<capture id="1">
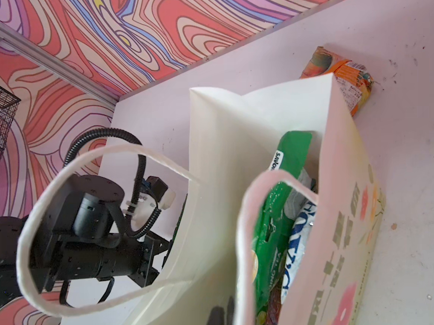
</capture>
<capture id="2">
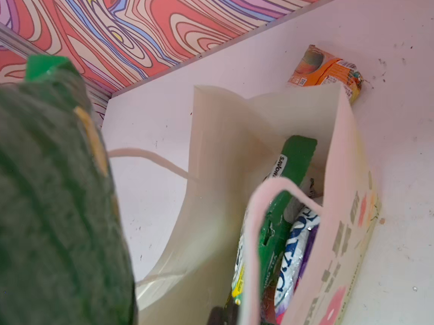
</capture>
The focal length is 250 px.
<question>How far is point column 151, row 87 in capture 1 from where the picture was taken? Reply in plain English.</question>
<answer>I'd say 80.0 centimetres.</answer>
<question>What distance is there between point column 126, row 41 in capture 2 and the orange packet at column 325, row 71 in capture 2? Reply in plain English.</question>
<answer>Close to 55.0 centimetres.</answer>
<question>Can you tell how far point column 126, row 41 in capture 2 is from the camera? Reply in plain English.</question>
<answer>It's 71.3 centimetres away.</answer>
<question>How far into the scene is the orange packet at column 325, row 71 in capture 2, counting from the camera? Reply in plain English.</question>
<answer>39.5 centimetres, roughly.</answer>
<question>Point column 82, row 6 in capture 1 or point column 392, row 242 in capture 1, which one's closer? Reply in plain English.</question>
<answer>Should be point column 392, row 242 in capture 1.</answer>
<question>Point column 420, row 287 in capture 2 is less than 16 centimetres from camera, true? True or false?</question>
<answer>false</answer>
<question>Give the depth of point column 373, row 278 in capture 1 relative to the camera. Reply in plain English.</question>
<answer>30.3 centimetres from the camera.</answer>
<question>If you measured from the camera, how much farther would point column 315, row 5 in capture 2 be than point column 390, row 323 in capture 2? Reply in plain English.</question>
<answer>Point column 315, row 5 in capture 2 is 23.1 centimetres farther back.</answer>
